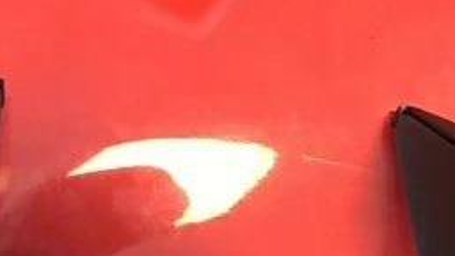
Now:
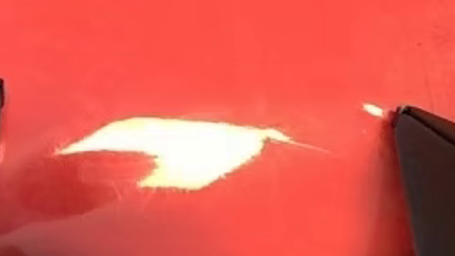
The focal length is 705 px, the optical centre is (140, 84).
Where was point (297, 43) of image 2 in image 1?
[326, 60]
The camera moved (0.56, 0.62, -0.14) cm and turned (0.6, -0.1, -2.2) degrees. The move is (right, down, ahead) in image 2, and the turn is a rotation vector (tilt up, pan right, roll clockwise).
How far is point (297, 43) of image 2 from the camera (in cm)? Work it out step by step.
In image 1: (326, 60)
Lens distortion: small
Without the rotation = (326, 60) rotated by (-0.6, 0.1, 2.2) degrees = (328, 75)
Disparity in y = 75 - 43 = 32 px
Pixels from centre = 75 - 84 = -9 px
Depth = (focal length · move down - pixels from centre · move ahead) / disparity = (705 · 0.62 - (-9) · (-0.14)) / 32 = (437.1 - 1.26) / 32 = 435.84 / 32 = 13.6 cm
